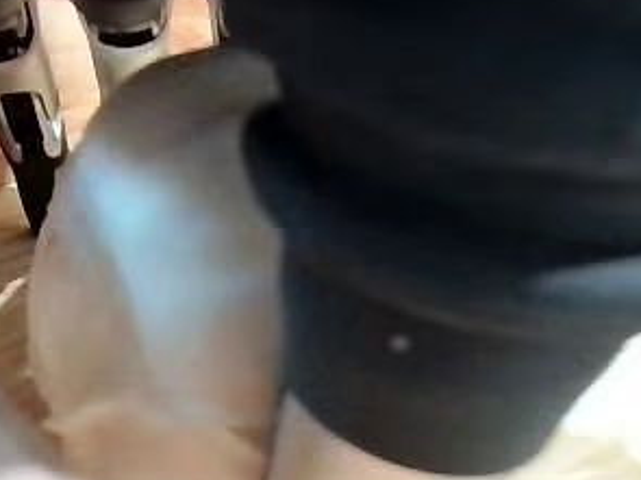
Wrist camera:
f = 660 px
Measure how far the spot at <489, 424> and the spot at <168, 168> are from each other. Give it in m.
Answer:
0.050 m
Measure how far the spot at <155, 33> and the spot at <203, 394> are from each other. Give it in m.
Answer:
0.080 m
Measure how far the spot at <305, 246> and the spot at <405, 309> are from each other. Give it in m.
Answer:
0.011 m
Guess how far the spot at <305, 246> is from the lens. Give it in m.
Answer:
0.064 m from the camera.
